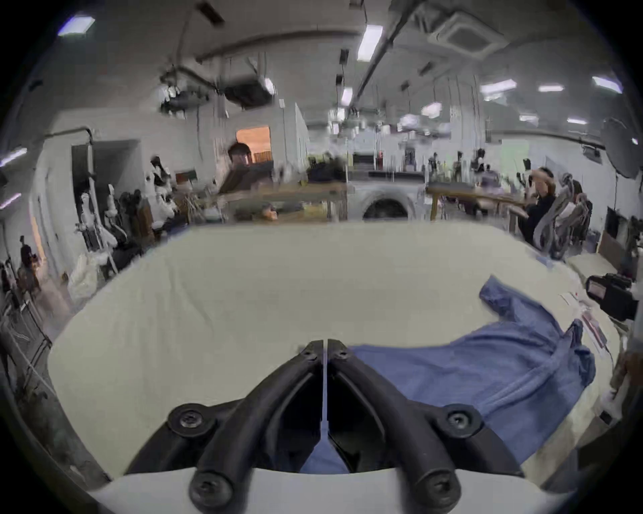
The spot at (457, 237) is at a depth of 73.4 centimetres.
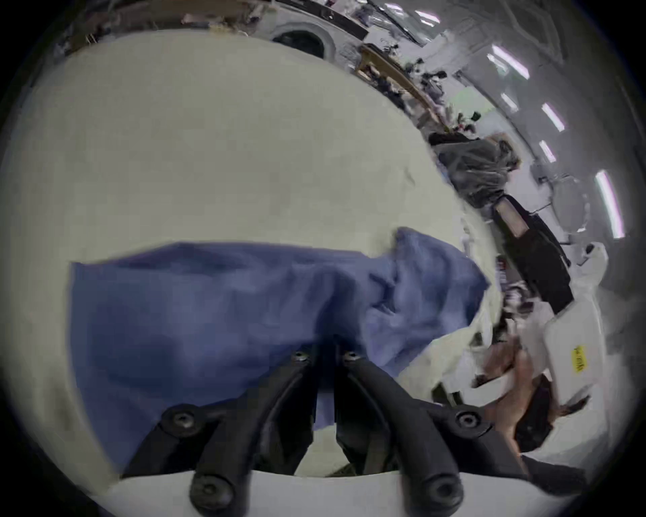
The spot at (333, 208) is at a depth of 19.4 centimetres.
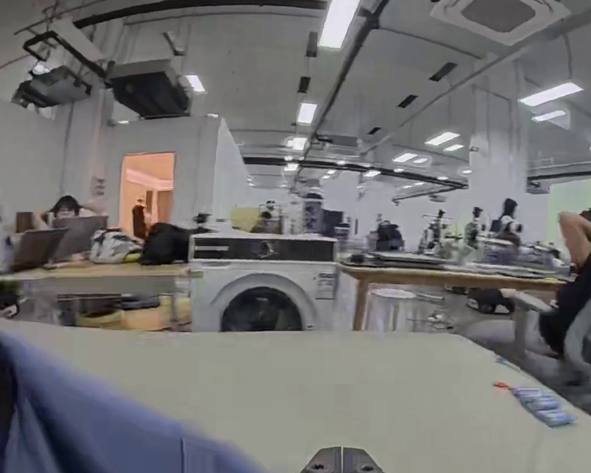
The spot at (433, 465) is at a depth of 31.5 centimetres.
